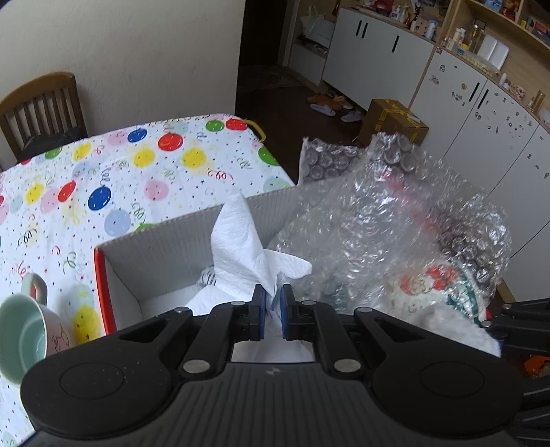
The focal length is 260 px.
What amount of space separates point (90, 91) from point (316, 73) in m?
2.119

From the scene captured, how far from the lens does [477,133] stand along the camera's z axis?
109.6 centimetres

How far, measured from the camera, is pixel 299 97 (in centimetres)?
219.0

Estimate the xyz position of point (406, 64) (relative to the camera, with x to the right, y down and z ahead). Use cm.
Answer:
(92.8, -114.0, 133.5)

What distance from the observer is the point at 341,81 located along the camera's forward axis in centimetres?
195.6

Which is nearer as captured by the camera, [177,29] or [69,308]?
[69,308]

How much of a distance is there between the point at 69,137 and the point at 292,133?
4.748 feet

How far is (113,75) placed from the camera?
76.8 cm

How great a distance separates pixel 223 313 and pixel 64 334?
0.656 ft

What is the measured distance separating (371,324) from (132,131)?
1.576 feet

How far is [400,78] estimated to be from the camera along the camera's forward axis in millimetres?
1428

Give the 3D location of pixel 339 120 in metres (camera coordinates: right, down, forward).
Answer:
(0.573, -0.932, 2.020)

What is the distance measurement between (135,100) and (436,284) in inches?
47.64

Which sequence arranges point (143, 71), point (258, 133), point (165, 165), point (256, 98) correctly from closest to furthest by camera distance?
1. point (165, 165)
2. point (143, 71)
3. point (258, 133)
4. point (256, 98)

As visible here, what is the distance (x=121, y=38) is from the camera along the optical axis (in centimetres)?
66.3

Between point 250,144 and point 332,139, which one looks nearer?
point 250,144

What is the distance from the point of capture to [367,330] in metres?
0.076

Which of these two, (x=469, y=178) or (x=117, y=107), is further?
(x=469, y=178)

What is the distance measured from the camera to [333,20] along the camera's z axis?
182.0 cm

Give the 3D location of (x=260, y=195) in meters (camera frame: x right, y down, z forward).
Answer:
(-0.010, -0.027, 0.201)

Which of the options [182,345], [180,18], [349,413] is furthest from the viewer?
[180,18]

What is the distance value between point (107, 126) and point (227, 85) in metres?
0.600

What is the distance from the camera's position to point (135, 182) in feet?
1.087
